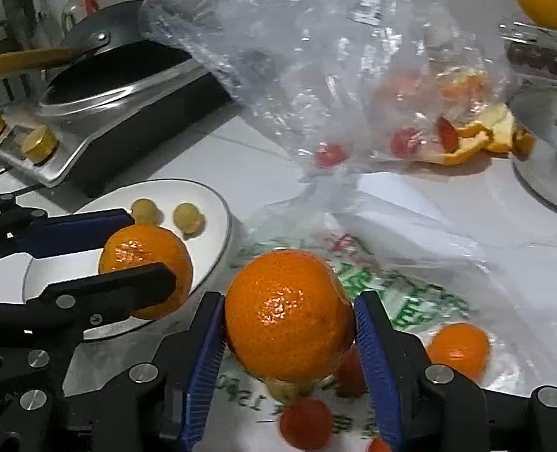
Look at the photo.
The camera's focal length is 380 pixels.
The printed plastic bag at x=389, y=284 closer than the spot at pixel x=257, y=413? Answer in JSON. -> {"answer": false}
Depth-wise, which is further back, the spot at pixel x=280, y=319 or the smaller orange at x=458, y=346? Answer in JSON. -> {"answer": "smaller orange at x=458, y=346"}
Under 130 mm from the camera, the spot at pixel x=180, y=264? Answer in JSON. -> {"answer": false}
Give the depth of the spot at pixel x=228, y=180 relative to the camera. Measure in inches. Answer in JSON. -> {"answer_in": 14.9}
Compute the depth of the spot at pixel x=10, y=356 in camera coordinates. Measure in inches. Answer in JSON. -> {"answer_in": 3.4}
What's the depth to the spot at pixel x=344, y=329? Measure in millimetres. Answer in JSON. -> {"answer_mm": 110}
